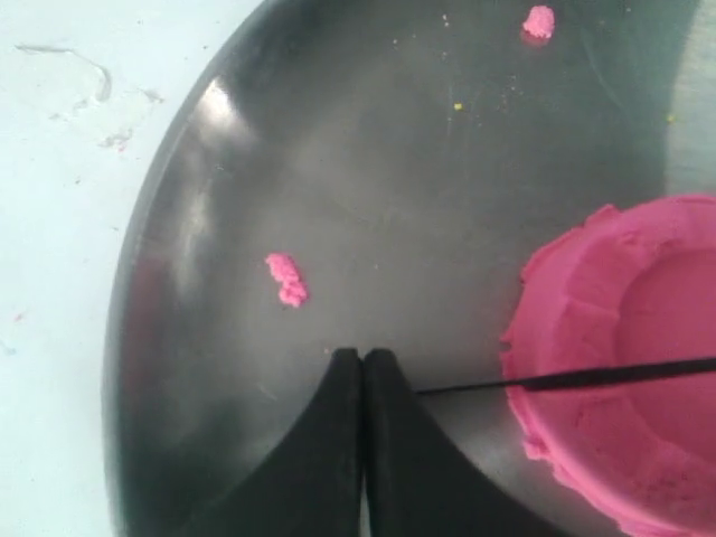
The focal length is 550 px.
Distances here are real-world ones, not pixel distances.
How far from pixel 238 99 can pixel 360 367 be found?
0.082 m

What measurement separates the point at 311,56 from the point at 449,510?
0.401ft

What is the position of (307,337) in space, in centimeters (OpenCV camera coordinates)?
(-1.2, 2.3, 13.6)

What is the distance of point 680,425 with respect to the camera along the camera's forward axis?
0.101 metres

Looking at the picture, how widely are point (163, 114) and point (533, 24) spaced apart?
10.6 centimetres

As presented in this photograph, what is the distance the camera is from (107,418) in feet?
0.431

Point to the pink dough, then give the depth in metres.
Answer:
(666,313), 0.105 metres

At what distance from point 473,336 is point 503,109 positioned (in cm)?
6.2

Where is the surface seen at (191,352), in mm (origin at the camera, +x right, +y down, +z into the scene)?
(-40, 26, 133)

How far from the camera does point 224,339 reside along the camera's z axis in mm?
135

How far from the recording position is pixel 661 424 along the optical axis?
0.101m

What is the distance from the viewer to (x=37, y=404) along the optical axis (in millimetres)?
137

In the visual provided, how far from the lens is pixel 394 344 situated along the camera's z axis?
13.5 centimetres

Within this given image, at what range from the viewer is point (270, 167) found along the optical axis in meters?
0.146

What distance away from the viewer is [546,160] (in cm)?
14.6

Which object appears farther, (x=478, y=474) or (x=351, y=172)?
(x=351, y=172)

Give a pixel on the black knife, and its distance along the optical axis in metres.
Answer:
(582,378), 0.105 metres

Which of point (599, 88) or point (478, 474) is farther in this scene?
point (599, 88)

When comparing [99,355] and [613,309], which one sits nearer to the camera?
[613,309]
